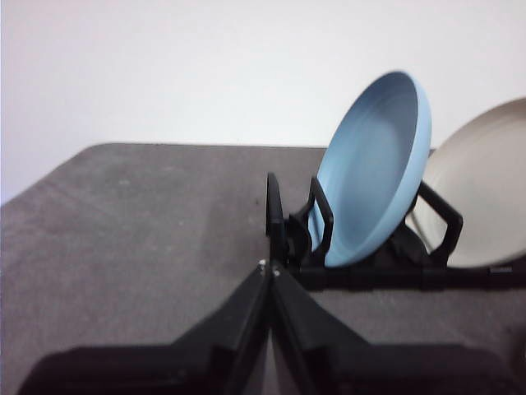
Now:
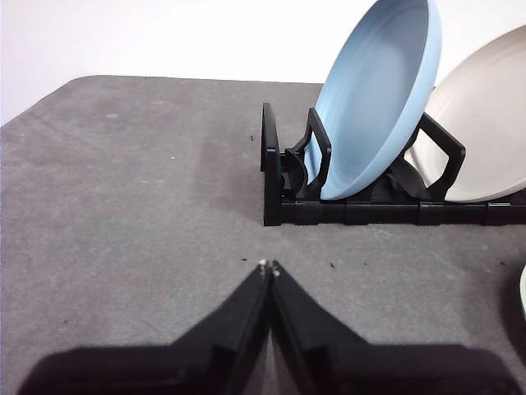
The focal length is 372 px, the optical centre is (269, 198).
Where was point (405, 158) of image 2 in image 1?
[407, 224]
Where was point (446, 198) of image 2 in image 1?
[448, 264]
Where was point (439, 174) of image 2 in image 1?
[440, 240]
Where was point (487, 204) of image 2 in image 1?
[489, 270]
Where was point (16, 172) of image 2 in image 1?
[31, 240]
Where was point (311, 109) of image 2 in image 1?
[313, 178]
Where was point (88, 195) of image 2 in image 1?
[99, 263]
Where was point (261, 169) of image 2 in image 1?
[267, 235]
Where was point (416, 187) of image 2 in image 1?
[418, 253]
